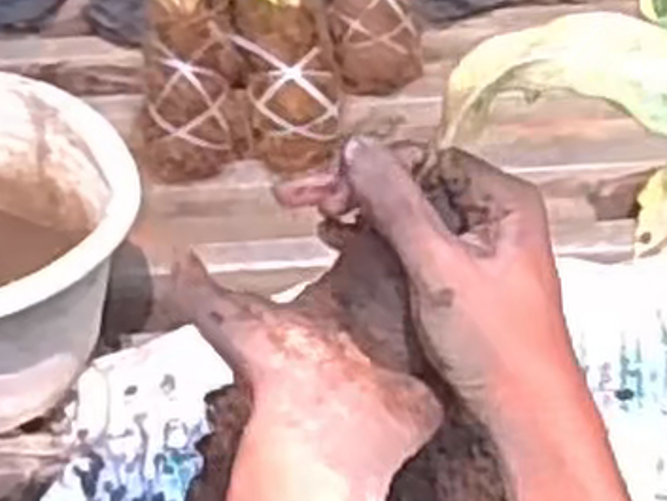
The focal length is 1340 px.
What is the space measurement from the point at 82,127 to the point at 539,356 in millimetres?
464

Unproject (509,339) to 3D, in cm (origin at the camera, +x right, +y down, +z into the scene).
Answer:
(6.4, 3.2, 49.7)

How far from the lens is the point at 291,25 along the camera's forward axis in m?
1.000

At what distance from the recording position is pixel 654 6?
1135 millimetres

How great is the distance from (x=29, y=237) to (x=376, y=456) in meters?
0.540

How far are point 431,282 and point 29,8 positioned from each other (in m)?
0.759

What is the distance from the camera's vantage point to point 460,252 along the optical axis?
49.5 cm

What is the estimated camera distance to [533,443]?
19.39 inches

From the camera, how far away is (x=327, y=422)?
0.498 meters

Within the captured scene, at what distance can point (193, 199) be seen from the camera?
1.028 m

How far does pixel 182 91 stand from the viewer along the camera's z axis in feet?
3.287

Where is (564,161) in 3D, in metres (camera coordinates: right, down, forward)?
(0.178, -0.069, 1.044)

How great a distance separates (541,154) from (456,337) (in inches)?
22.42

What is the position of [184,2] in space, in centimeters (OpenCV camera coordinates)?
(-11.2, -18.6, 99.2)

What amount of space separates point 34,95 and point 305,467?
481mm

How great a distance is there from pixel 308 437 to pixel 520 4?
757 mm

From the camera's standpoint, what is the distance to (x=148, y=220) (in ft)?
3.415

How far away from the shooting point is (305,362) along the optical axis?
20.01 inches
